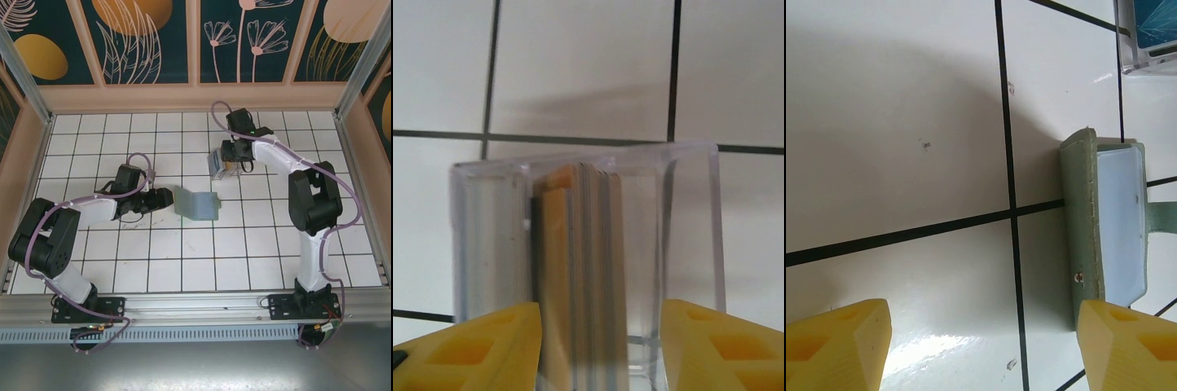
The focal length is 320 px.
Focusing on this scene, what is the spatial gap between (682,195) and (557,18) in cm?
11.7

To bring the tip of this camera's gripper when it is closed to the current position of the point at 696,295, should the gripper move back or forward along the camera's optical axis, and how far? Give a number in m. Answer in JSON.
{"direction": "forward", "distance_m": 0.067}

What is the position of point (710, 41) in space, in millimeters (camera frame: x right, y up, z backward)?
(64, 81, -167)

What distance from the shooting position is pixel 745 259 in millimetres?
159

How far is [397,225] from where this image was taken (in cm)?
17.9

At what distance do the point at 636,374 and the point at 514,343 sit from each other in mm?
116

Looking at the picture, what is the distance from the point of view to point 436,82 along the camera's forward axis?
0.18 meters

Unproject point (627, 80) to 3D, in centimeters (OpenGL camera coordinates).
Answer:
(2.1, 6.1, -17.0)

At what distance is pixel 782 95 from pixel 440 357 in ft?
0.59

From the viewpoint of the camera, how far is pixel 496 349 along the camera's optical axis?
0.212ft

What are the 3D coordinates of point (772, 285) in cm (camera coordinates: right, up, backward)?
(9.2, -4.5, -15.7)

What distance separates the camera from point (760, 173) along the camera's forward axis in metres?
0.16

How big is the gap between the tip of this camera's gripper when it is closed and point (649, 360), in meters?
0.09

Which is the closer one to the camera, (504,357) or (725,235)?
(504,357)

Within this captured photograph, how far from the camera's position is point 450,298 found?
174 millimetres

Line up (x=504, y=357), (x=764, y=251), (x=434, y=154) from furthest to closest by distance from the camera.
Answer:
1. (x=434, y=154)
2. (x=764, y=251)
3. (x=504, y=357)

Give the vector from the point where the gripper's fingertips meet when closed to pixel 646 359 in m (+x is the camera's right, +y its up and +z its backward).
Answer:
(0.026, -0.048, -0.068)

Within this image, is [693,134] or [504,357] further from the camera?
[693,134]

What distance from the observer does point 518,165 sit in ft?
0.57

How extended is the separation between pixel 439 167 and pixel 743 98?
16.7cm

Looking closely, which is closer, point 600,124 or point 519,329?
point 519,329

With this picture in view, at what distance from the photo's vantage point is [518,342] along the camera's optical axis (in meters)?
0.07

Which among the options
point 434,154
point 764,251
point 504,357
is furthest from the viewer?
point 434,154

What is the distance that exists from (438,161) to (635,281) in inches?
4.92

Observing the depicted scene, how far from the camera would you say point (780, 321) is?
0.15 m

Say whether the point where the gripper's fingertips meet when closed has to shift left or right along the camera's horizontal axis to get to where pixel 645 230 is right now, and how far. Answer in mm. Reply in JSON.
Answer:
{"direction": "right", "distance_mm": 26}
